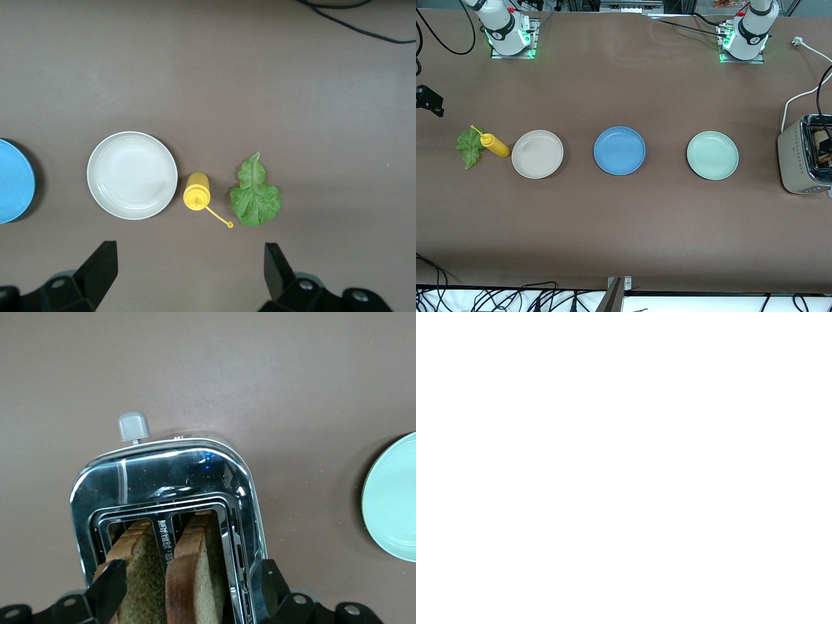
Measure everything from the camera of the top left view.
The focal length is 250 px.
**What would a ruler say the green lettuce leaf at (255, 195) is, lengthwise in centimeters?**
Looks like 14.0 centimetres.

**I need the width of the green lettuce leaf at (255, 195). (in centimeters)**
Maybe 9.4 centimetres.

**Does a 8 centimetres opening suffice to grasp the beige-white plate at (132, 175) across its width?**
no

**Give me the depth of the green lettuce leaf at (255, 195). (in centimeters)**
The camera is 57.7 centimetres from the green lettuce leaf at (255, 195).

